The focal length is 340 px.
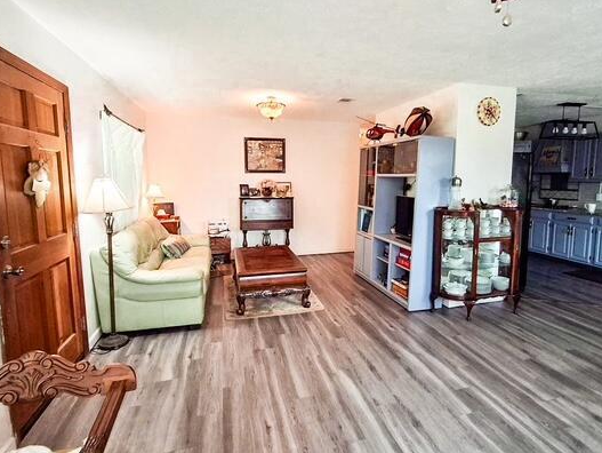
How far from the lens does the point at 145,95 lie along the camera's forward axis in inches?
169

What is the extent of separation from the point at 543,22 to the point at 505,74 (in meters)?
1.21

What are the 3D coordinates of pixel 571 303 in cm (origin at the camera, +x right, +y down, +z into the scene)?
(319, 90, 382)

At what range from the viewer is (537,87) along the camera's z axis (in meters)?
3.47

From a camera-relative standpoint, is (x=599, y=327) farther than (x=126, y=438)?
Yes

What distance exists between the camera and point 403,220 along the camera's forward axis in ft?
13.3

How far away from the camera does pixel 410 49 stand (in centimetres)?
253

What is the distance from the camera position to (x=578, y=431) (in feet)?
6.26

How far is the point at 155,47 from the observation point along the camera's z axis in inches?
105

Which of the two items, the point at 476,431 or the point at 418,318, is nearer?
the point at 476,431

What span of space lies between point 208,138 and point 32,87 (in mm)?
3629

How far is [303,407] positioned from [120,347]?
5.89 feet

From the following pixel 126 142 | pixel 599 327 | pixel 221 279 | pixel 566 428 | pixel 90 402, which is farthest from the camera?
pixel 221 279

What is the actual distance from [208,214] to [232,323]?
9.48 feet

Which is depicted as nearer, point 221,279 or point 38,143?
point 38,143

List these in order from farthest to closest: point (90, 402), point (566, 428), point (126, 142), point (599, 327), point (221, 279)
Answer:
point (221, 279) > point (126, 142) > point (599, 327) > point (90, 402) > point (566, 428)

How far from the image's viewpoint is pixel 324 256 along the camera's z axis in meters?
6.27

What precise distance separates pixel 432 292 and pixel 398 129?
1.97 meters

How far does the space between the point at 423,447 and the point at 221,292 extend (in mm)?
3099

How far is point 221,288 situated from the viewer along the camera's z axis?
4.56 m

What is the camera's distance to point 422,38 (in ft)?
7.59

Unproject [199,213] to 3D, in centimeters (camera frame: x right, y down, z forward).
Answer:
(-173, -23, 594)

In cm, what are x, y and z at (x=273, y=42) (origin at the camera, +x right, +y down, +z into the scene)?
(-20, -137, 250)
